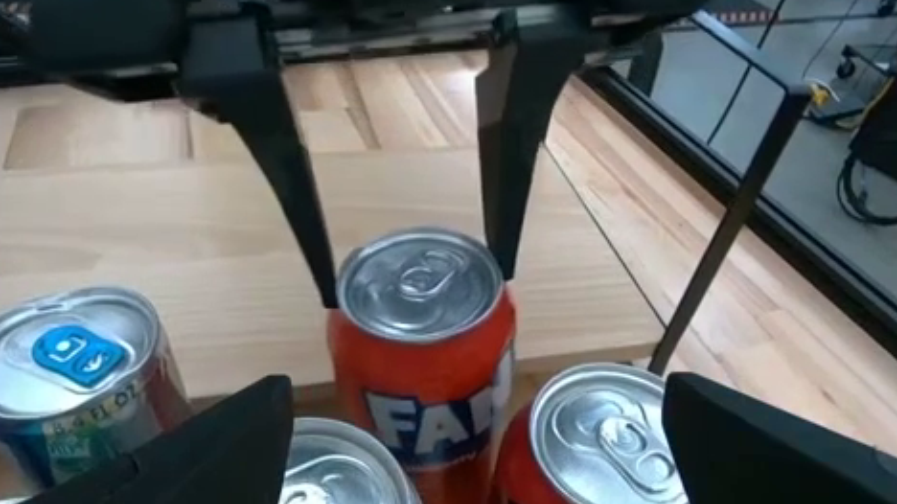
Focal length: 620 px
the silver can at [68, 374] left-right relation to gripper ... Left
the silver can at [68, 374] approach depth from the gripper tips ... 45 mm
